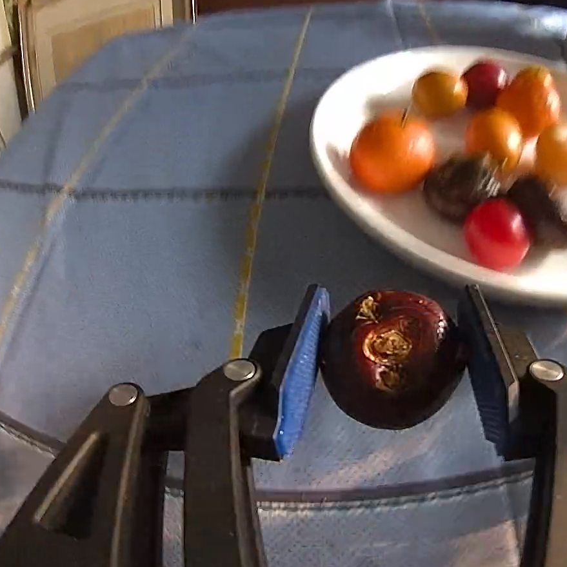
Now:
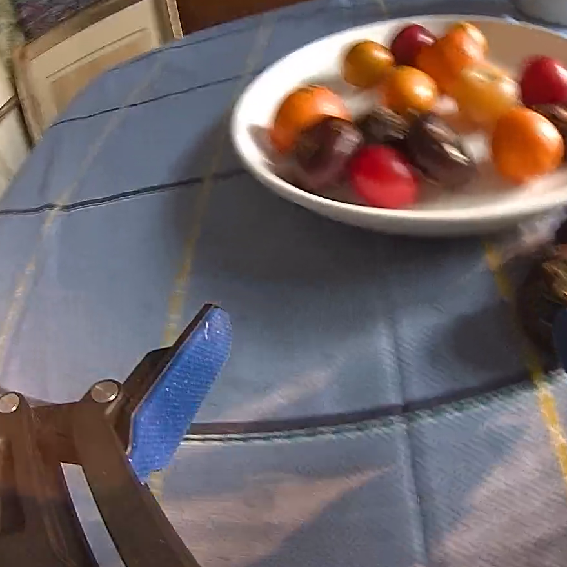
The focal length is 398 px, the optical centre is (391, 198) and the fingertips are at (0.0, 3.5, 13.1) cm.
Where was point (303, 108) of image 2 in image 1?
[399, 138]
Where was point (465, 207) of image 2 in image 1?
[558, 273]
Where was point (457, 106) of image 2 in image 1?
[537, 159]
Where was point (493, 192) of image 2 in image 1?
out of view
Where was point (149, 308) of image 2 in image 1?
[192, 347]
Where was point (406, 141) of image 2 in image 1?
[517, 199]
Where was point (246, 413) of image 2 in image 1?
[341, 479]
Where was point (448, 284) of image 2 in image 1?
[537, 350]
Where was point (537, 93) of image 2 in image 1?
out of view
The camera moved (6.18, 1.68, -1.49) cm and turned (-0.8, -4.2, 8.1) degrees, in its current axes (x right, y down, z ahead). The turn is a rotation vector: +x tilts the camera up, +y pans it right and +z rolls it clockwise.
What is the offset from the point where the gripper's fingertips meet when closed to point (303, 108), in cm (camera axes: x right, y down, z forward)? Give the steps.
Match in image 1: (399, 138)
Lens distortion: small
With the camera's turn undone = (399, 138) rotated by (0.8, 4.2, -8.1) degrees = (419, 130)
Disparity in x = 419 − 303 = 116 px
Pixels from centre = 419 − 391 = 28 px
Depth = (focal length × move right − pixels from centre × move ahead) ÷ disparity = (398 × 6.18 − 28 × (-1.49)) ÷ 116 = (2459.64 − (-41.72)) ÷ 116 = 2501.36 ÷ 116 = 21.6 cm
Right of the camera ≈ -5.0 cm
Down from the camera ≈ -5.1 cm
Offset = (right, down, depth) − fingertips = (-5.0, -5.1, 21.6) − (0.0, 3.5, 13.1) = (-5.0, -8.6, 8.5) cm
Would the fingertips close on that exact spot? no
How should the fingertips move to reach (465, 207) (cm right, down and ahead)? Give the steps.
Match in image 1: (558, 273)
Lens distortion: too large to triangulate
Depth by eye ≈ 19.0 cm
Right of the camera = (x − centre x) × depth ÷ focal length = (465 − 391) × 19.0 ÷ 398 = 3.5 cm
Down from the camera = (y − centre y) × depth ÷ focal length = (207 − 198) × 19.0 ÷ 398 = 0.4 cm
Offset = (right, down, depth) − fingertips = (3.5, 0.4, 19.0) − (0.0, 3.5, 13.1) = (3.5, -3.1, 5.9) cm
Would the fingertips close on that exact spot? no
